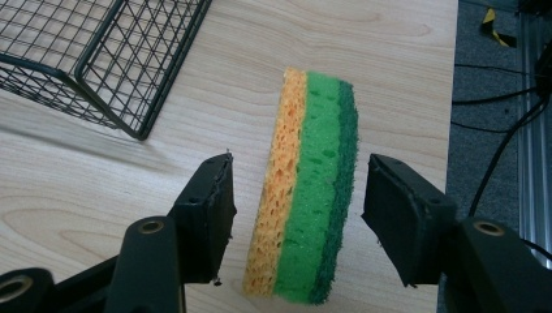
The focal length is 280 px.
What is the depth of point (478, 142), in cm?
85.3
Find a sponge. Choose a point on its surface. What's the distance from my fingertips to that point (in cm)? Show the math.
Where the fingertips would meet: at (297, 178), depth ≈ 11.2 cm
Sponge: at (307, 188), depth ≈ 8.2 cm
Ahead = object depth − fingertip depth = 8.2 − 11.2 = -3.0 cm
Right of the fingertips ≈ 0.1 cm
Down from the fingertips ≈ 0.1 cm
Total distance = √(ahead² + right² + down²) = √((-3.0)² + 0.1² + 0.1²) = 3.0 cm
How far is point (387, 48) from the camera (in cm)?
22.1
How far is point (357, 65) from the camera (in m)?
0.215
